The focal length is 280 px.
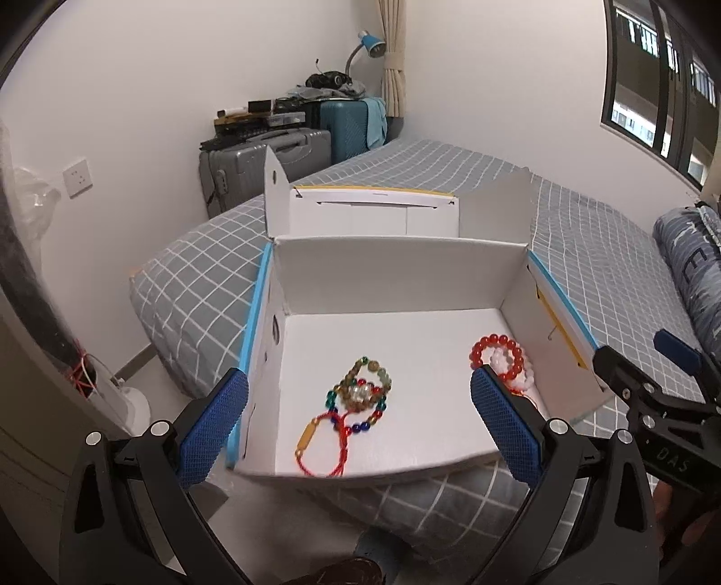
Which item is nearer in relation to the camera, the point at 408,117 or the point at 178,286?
the point at 178,286

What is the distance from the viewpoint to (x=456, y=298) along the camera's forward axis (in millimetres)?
380

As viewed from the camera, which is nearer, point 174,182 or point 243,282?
point 243,282

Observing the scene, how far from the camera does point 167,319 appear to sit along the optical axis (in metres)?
0.367

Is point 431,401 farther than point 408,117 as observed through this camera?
No

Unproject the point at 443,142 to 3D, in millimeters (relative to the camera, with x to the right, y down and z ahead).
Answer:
(425, -768, 1190)

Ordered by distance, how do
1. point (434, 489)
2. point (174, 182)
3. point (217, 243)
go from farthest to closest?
point (174, 182)
point (217, 243)
point (434, 489)

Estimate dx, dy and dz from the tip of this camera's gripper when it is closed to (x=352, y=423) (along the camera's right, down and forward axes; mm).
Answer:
(-6, 97, 134)

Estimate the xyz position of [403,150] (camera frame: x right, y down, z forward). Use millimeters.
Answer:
(200, -635, 1084)

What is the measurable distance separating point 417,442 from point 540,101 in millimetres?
1380

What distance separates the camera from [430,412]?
279mm

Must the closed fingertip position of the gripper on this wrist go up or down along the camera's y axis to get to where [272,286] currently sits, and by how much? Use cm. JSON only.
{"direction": "up", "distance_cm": 4.5}

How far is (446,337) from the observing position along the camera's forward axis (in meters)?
0.359

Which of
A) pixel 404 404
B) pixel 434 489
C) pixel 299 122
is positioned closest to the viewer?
pixel 434 489

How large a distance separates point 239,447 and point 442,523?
0.216m

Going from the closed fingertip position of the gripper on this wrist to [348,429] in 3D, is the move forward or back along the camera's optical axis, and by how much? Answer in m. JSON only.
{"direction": "forward", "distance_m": 0.128}

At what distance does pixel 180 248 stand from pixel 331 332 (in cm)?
37.2

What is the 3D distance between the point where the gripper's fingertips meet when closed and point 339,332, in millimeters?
225

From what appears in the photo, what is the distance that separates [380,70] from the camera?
3.376 ft

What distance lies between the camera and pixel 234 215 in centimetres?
56.8

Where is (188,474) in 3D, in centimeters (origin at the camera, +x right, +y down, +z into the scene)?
(-4.9, 5.2, 5.6)

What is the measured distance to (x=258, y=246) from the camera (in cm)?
48.1

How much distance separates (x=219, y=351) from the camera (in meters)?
0.327

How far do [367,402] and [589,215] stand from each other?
117.9cm

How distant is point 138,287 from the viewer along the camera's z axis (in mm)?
426

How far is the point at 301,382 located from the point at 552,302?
0.315 m

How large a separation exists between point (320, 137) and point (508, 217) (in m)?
0.789
